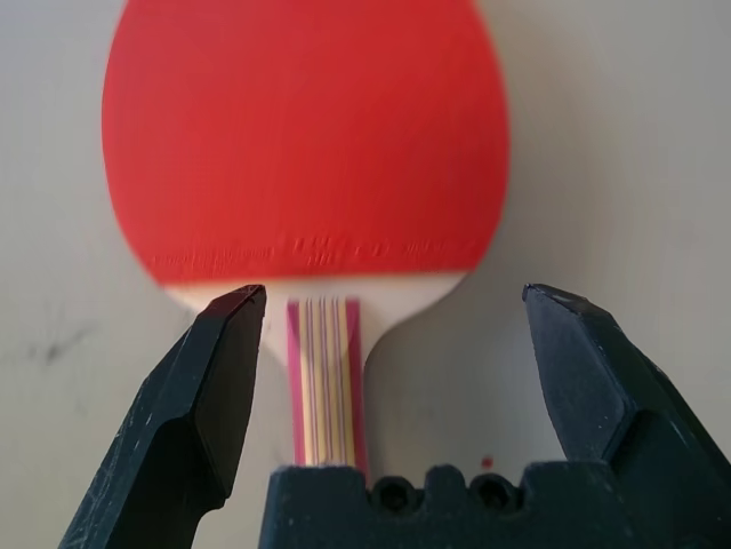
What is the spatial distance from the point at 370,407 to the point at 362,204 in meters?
0.08

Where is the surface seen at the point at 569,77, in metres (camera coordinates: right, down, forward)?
(0.090, -0.084, 0.190)

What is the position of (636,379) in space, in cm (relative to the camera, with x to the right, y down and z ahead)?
(5.0, 1.9, 8.0)

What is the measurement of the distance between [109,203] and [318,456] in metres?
0.13

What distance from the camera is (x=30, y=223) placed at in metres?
0.18

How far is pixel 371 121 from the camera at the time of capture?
15.8cm

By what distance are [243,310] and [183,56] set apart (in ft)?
0.35

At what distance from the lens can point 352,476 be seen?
6.2 cm

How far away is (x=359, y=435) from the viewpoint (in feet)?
0.48

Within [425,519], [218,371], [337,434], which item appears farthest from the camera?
[337,434]

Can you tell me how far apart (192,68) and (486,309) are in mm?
140

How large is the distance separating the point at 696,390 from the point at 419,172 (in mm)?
138

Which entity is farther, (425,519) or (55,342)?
(55,342)

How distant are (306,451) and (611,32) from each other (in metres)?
0.21

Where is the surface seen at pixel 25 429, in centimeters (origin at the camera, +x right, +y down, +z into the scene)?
(-12.5, 5.8, 16.7)

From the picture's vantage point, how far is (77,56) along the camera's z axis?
0.18 metres

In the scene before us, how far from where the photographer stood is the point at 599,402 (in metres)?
0.09

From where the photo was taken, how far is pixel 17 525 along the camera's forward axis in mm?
162

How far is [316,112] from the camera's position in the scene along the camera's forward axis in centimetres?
15.8

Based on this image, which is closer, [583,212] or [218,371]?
[218,371]

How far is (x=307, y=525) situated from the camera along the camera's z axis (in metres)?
0.06

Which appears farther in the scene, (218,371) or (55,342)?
(55,342)

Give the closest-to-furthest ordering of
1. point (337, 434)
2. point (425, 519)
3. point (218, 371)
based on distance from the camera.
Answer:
point (425, 519) < point (218, 371) < point (337, 434)
